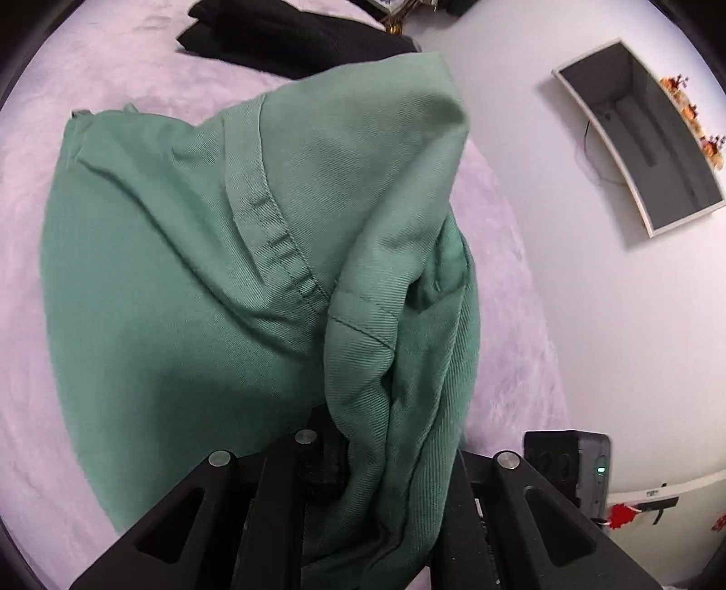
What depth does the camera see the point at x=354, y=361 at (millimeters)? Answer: 74
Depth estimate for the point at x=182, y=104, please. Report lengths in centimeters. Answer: 16.8
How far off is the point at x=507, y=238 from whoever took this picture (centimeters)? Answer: 37.3
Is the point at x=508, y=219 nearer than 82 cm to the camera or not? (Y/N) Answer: Y
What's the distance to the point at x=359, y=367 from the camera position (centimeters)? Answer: 7.4
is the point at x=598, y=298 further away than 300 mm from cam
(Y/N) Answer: Y
